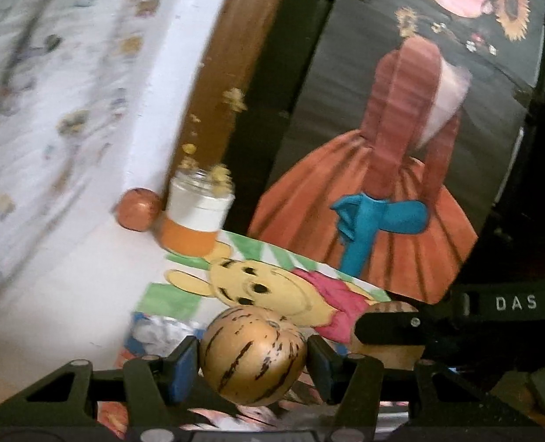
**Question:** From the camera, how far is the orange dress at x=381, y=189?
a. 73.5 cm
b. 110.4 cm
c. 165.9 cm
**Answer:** a

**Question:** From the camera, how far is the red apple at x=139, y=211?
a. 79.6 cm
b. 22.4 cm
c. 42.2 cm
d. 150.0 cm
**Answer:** c

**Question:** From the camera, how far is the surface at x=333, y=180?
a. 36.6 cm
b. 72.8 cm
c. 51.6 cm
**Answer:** b

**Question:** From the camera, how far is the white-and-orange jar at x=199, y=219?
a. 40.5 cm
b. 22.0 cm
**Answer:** a

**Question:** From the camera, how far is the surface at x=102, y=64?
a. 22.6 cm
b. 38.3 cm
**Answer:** a

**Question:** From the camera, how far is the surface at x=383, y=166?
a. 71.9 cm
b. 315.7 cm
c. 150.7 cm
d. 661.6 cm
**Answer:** a

